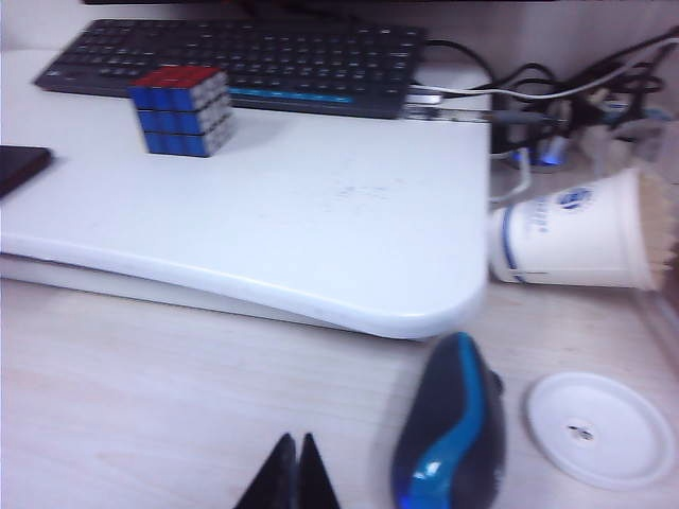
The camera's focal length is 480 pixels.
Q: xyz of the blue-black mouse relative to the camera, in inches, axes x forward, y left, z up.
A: (7.3, -1.6, -3.1)
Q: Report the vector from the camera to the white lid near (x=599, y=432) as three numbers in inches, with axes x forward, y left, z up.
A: (10.0, -5.2, -3.7)
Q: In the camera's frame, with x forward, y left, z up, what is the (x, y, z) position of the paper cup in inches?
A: (11.4, -5.5, 0.4)
